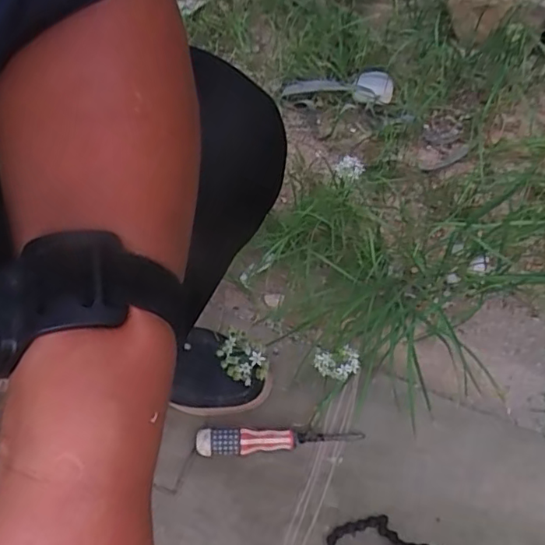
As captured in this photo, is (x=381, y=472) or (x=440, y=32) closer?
(x=381, y=472)

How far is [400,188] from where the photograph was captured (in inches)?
30.46

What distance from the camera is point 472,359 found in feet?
2.123

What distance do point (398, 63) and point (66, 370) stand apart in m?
0.830

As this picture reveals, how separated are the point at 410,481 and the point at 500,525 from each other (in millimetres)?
100

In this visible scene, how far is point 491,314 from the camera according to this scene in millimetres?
705

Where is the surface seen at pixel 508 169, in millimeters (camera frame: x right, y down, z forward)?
(328, -144, 779)

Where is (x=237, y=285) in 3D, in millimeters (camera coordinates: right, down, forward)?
(-47, 17, 759)

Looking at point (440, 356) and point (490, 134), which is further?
point (490, 134)

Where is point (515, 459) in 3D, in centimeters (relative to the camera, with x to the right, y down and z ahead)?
(27.3, 21.0, 62.6)

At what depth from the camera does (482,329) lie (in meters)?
0.700

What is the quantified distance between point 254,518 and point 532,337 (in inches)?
15.54

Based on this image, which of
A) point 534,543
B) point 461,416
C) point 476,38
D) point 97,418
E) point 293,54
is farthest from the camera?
point 293,54

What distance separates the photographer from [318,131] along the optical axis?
88.7 cm

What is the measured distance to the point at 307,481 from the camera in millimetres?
632

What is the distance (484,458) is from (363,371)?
0.539 ft

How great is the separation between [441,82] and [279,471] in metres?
0.575

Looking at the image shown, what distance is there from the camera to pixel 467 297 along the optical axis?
711mm

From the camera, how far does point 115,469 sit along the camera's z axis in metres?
0.171

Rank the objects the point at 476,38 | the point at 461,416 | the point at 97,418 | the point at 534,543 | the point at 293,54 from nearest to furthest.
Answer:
the point at 97,418
the point at 534,543
the point at 461,416
the point at 476,38
the point at 293,54

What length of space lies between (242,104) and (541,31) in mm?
610

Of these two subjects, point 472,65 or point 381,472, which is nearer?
point 381,472

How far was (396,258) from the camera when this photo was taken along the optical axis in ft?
2.380
